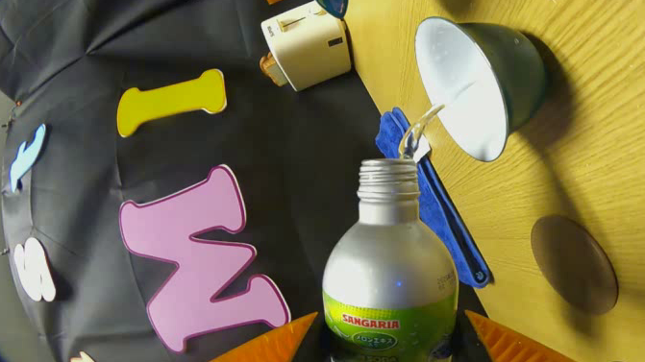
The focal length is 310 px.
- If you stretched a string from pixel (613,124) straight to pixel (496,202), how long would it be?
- About 17.6 centimetres apart.
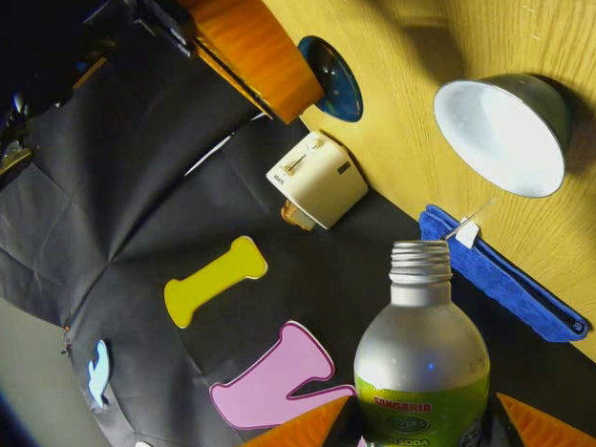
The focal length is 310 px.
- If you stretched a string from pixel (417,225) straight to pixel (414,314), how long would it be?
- About 56.0 centimetres apart.
